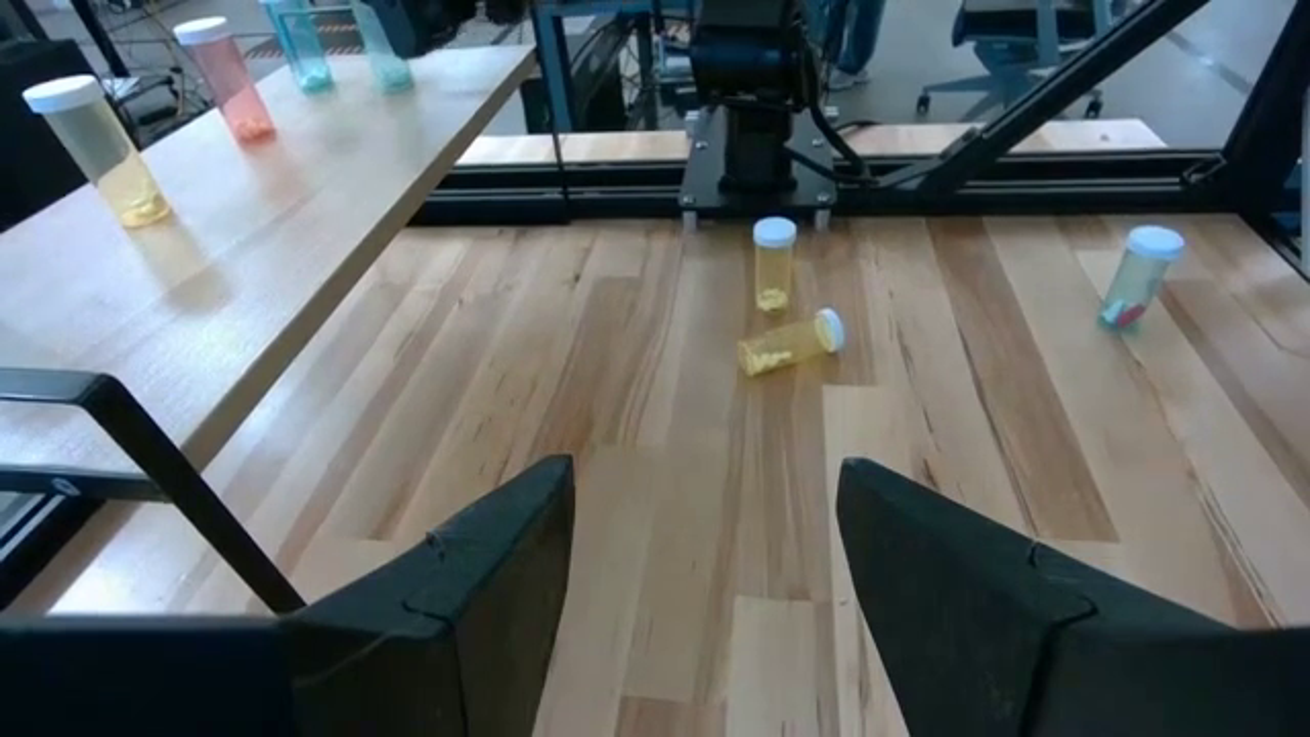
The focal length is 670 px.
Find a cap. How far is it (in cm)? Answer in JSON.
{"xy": [1153, 242], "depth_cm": 37.1}
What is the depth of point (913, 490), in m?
0.092
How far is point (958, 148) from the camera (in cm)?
48.7
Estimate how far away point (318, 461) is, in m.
0.380
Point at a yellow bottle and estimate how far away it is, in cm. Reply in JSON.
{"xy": [807, 338], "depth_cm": 40.8}
